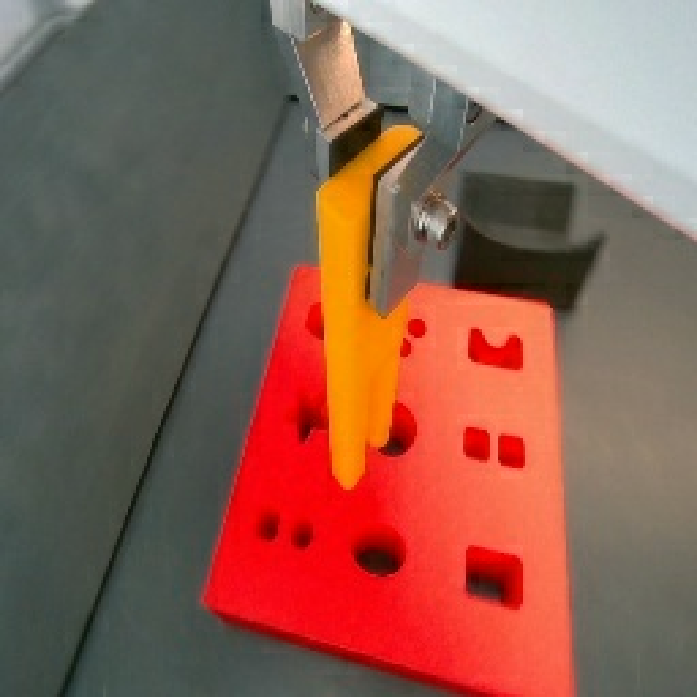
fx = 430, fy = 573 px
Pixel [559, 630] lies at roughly 25.8 cm from the camera.
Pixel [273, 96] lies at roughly 58.1 cm from the camera.
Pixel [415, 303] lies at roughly 37.3 cm from the camera.
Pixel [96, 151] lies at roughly 38.6 cm from the camera.
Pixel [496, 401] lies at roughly 32.6 cm from the camera.
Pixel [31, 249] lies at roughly 33.5 cm from the camera.
